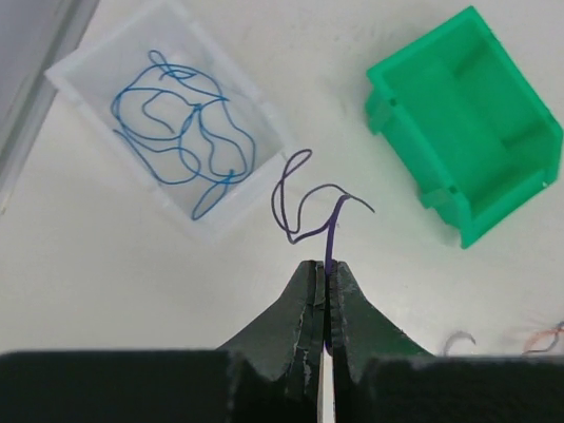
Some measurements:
Prompt: how far behind the spot at (377, 323), depth-wise, is the spot at (193, 318), in centimetres? Format: JSON
Response: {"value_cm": 34.6}

Prompt: how far behind the spot at (519, 419), depth-wise, is the spot at (486, 49), in centimetres? Format: JSON
Response: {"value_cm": 36.3}

Prompt: Estimate the distance from the camera to the spot at (169, 193). Measure in centimetres. Format: JSON
Response: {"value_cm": 44.3}

Prompt: Give the depth of the spot at (472, 323) relative to the camera. Measure in centimetres. Format: JSON
Response: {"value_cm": 43.4}

Prompt: From where this photo was taken, how far away is the spot at (294, 20), in centimetres? Format: JSON
Response: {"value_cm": 47.0}

Prompt: So how far is the spot at (193, 318) from the spot at (519, 419), in centimetres? Format: JSON
Response: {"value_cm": 42.8}

